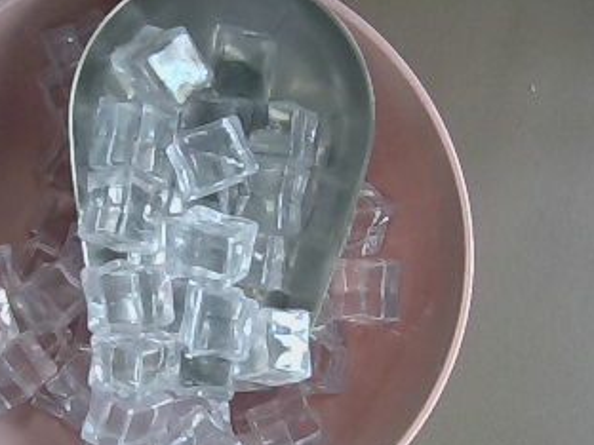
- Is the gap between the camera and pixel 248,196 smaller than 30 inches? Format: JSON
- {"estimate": true}
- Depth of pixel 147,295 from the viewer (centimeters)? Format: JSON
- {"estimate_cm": 28.8}
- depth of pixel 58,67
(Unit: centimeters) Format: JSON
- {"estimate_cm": 31.6}
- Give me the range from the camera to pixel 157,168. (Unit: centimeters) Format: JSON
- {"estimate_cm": 28.9}
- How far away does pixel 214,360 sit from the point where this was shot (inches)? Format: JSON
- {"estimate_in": 11.8}
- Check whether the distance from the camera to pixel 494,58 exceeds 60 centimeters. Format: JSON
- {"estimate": false}
